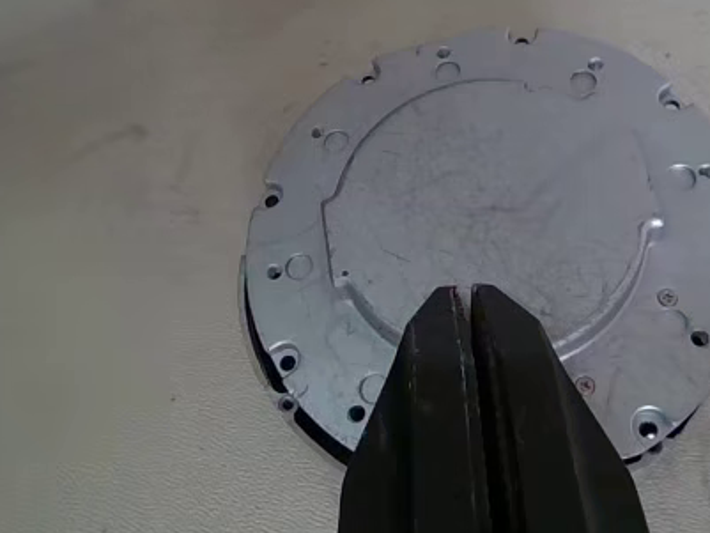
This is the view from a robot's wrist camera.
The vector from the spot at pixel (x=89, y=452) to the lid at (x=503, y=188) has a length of 4.3 inches.
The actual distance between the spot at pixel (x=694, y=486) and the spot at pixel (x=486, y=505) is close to 3.7 inches.
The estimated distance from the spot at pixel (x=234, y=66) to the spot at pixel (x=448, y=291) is 4.8 inches.
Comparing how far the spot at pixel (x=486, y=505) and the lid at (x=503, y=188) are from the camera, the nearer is the spot at pixel (x=486, y=505).
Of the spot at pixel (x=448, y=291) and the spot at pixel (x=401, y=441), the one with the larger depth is the spot at pixel (x=448, y=291).
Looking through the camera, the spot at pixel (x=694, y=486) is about 5.4 inches away.
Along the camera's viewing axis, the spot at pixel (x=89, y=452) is 6.4 inches out.
